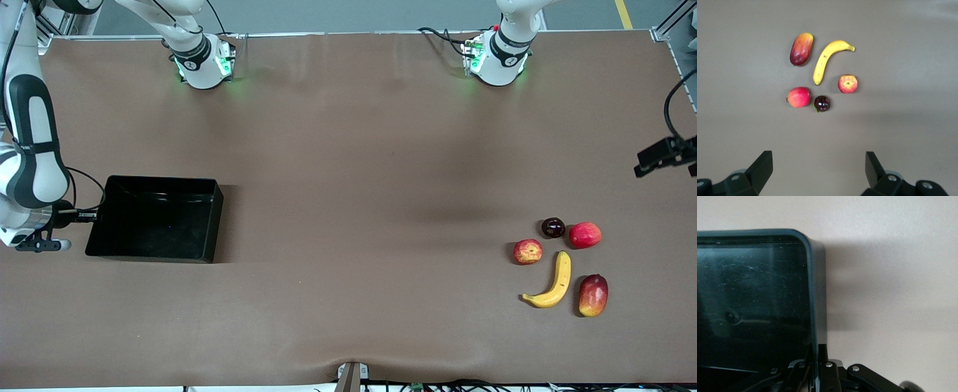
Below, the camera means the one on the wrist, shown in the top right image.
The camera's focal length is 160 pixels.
Prompt: The mango at (802, 49) — how long is it, in cm?
Response: I make the mango at (802, 49) about 11.9 cm.

Prompt: Find the true width of the apple at (848, 83). Use cm.
Response: Probably around 6.6 cm.

Prompt: Determine the physical width of the mango at (802, 49). Use cm.
Response: Best guess: 6.4 cm.

